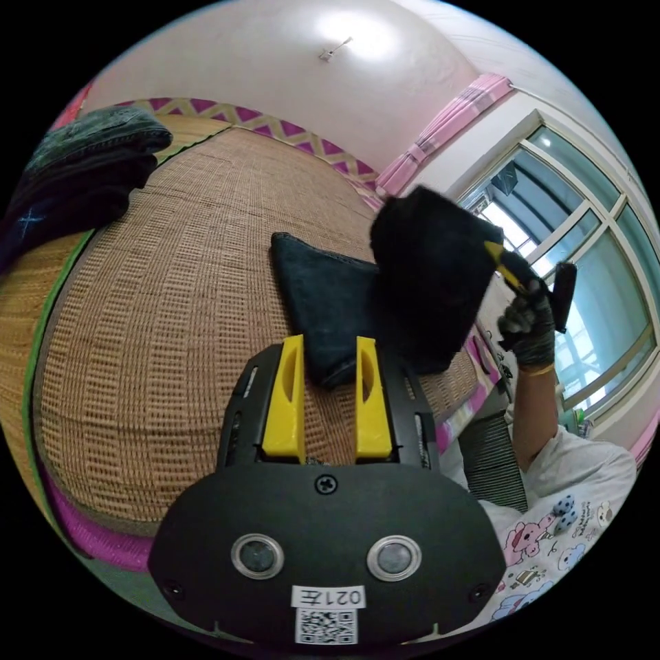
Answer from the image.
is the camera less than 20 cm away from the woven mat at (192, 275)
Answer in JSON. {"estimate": false}
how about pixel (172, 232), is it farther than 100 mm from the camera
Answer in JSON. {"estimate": true}
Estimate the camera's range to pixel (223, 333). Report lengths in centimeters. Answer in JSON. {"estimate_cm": 26}
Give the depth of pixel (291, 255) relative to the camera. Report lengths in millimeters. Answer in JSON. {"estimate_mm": 388}
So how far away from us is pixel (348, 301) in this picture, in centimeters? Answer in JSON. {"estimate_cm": 42}
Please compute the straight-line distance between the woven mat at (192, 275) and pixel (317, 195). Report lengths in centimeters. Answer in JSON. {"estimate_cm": 78}
